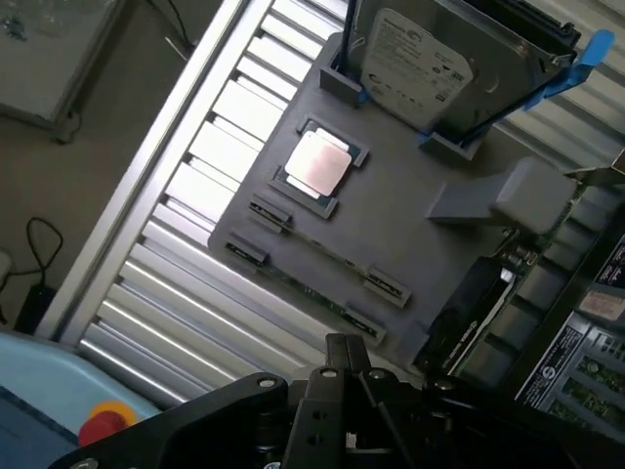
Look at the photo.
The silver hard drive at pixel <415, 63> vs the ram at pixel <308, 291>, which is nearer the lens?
the silver hard drive
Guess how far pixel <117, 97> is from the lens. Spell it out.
one hundred fifteen centimetres
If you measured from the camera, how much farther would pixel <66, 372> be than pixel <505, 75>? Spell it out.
ten centimetres
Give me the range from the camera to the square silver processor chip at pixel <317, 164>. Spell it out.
thirty centimetres
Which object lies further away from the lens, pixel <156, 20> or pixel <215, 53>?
pixel <156, 20>
